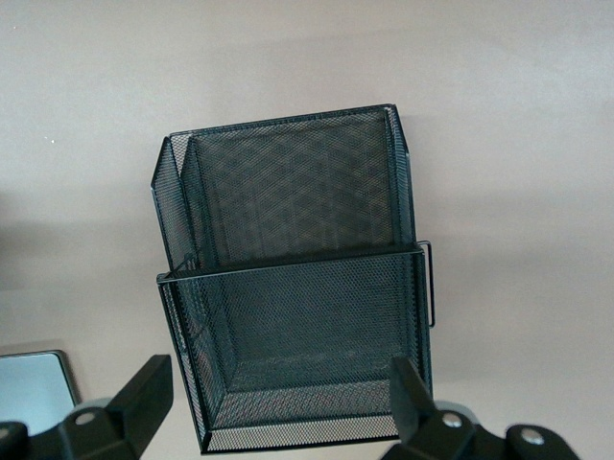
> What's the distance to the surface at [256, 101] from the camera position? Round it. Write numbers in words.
Forty-five centimetres
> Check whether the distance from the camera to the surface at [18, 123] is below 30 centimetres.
No
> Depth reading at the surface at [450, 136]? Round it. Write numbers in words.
Forty-five centimetres
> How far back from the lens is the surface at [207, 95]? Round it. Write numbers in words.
Forty-five centimetres
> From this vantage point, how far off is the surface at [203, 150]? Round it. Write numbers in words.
Forty-six centimetres
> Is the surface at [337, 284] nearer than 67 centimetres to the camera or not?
Yes
